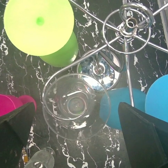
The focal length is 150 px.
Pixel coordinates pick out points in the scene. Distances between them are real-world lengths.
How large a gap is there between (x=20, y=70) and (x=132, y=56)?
372mm

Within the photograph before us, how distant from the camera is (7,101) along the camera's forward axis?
13.62 inches

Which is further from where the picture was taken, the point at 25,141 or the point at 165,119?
the point at 165,119

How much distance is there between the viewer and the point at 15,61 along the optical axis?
50.0cm

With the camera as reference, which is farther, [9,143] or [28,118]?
[28,118]

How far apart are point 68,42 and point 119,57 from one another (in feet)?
0.983

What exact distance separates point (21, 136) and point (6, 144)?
0.94 inches

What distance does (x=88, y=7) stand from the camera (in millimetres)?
512

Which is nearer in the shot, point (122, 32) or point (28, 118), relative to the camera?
point (28, 118)

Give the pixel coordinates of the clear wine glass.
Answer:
(83, 126)

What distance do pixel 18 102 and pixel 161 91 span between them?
31.3 cm

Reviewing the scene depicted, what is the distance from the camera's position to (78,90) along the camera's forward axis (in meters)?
0.161

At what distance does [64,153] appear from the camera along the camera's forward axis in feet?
1.586

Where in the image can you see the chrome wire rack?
[129,21]

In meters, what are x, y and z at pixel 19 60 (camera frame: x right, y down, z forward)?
(-0.217, -0.078, 0.500)

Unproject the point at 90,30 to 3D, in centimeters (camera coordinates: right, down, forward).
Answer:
(2.1, -17.7, 50.7)

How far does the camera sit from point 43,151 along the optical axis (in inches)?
16.93

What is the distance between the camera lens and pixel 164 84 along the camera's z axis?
161mm

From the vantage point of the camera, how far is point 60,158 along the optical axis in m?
0.483
